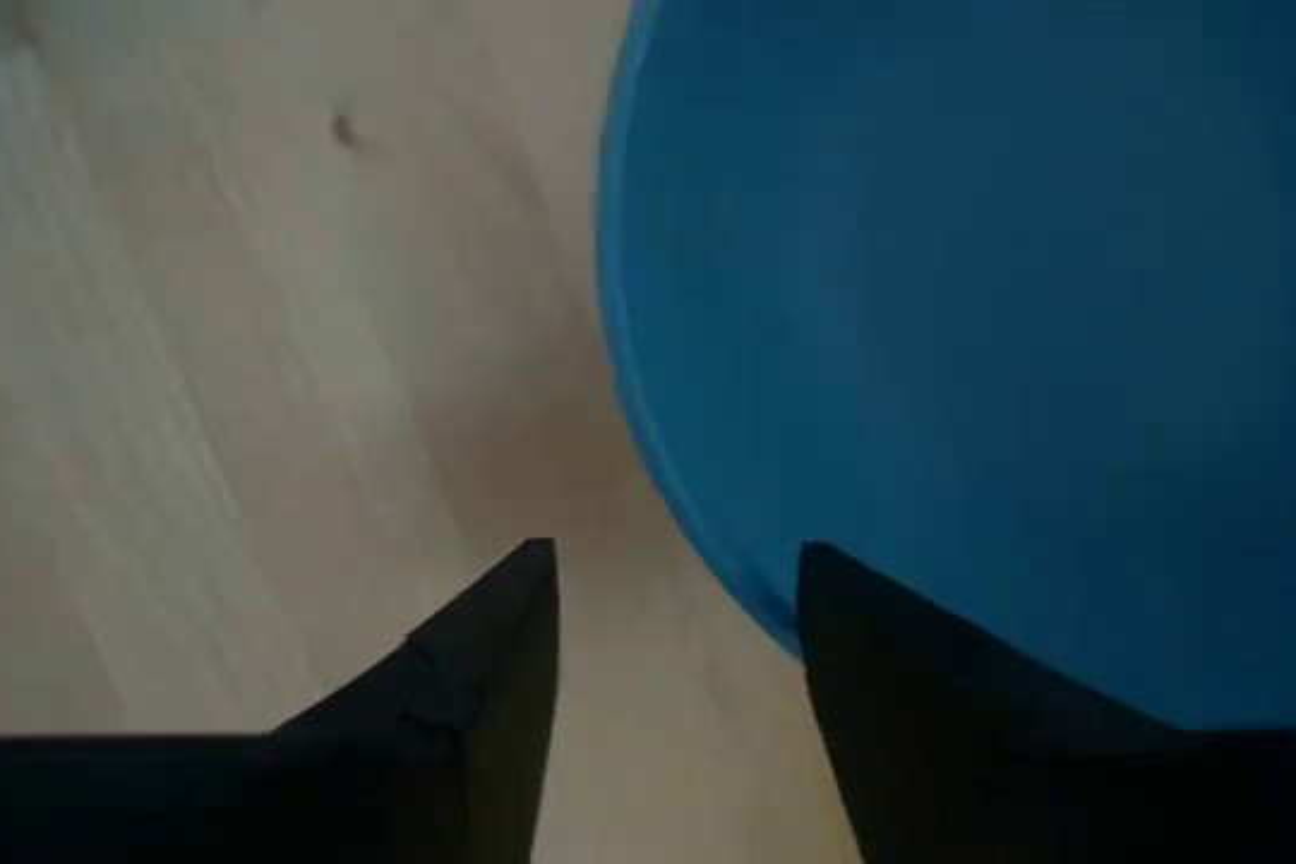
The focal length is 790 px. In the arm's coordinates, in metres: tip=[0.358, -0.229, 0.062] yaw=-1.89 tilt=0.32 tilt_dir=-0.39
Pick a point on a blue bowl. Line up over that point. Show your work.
Blue bowl: pixel (980, 214)
Where the gripper would land: (639, 512)
Gap right in the picture ≈ 0.062 m
Gap up in the picture ≈ 0.058 m
Picture right, in the arm's axes = (cos(yaw), sin(yaw)) = (cos(-1.89), sin(-1.89)) = (-0.314, -0.949)
Picture up, in the arm's axes = (-sin(yaw), cos(yaw)) = (0.949, -0.314)
Move = gap right · picture right + gap up · picture up = 0.062 · (-0.314, -0.949) + 0.058 · (0.949, -0.314) = (0.036, -0.077) m
Target = tip + move = (0.358, -0.229) + (0.036, -0.077) = (0.394, -0.306) m
Length of the move = √(0.036² + (-0.077)²) = 0.085 m
Lined up before the move (within 0.02 m)? 0.085 ≥ 0.02, so no
